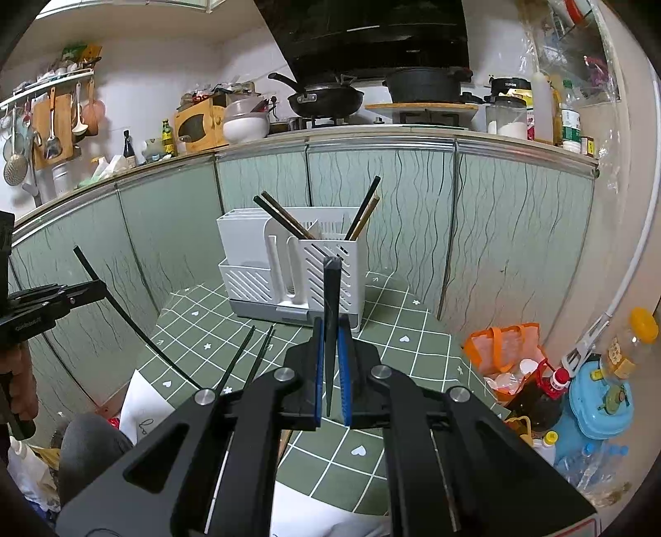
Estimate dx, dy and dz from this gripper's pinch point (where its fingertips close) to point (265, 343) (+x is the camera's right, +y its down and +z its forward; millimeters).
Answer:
(-100, 91, 256)

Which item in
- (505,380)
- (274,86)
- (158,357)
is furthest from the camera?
(274,86)

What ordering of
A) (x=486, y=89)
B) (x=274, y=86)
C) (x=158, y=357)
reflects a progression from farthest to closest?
(x=274, y=86), (x=486, y=89), (x=158, y=357)

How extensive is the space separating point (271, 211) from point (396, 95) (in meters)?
0.798

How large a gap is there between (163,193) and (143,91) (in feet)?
2.871

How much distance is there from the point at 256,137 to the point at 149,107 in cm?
87.0

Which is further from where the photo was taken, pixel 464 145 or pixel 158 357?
pixel 464 145

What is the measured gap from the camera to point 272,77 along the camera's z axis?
0.645 metres

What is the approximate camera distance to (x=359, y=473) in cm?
19.9

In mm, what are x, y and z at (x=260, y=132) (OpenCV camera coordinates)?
(-258, -503, 857)

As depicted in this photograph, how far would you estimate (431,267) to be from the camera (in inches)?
28.64

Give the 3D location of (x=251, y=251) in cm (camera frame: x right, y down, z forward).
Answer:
(-12.5, -2.1, 40.2)

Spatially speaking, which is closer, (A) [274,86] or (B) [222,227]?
(B) [222,227]

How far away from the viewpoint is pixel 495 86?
2.077ft

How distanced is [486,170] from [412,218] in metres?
0.258

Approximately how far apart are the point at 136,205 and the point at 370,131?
2.592ft

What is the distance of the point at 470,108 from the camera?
1.982 feet

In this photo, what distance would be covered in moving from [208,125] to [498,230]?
1.333 m

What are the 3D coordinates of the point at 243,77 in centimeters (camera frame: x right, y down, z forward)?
(-55.7, -123.5, 128.6)

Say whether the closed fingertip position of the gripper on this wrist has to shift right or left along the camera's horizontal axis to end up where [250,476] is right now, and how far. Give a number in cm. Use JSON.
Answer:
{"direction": "left", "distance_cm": 1.9}

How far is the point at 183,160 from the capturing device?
803mm

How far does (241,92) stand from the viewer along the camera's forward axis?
1065 millimetres

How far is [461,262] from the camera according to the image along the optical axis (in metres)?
0.663

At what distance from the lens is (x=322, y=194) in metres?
0.794

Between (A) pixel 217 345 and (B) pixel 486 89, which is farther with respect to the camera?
(B) pixel 486 89

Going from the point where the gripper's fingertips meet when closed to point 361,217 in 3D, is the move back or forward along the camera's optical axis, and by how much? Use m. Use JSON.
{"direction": "forward", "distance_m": 0.168}

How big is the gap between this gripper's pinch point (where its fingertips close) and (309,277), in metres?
0.243
